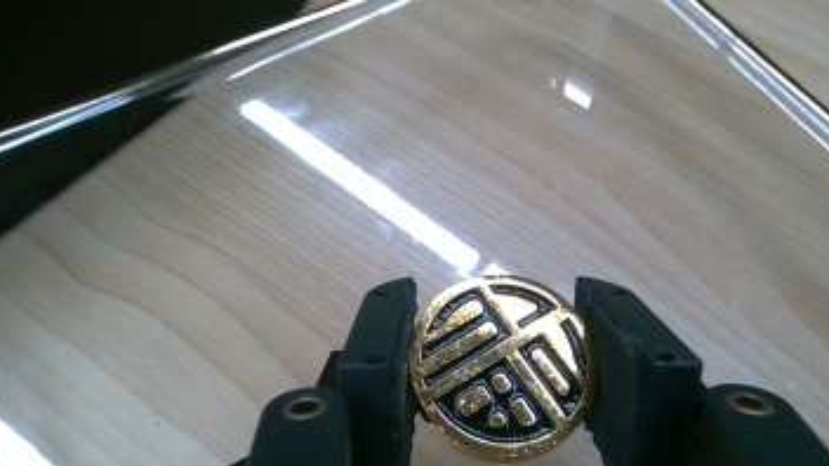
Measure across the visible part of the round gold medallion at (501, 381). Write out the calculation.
Physical span ≈ 3.2 cm
Edge pixels: (484, 278), (514, 459)
Span in pixels = √((514 - 484)² + (459 - 278)²) = 183 px
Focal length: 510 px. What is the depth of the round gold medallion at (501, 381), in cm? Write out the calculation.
Distance = focal length · physical span / span in pixels = 510 · 3.2 / 183 = 8.9 cm
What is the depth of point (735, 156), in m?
0.178
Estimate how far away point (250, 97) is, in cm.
18.7
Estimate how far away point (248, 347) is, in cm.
14.8
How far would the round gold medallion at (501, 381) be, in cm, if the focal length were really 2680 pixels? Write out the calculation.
Distance = focal length · physical span / span in pixels = 2680 · 3.2 / 183 = 46.9 cm
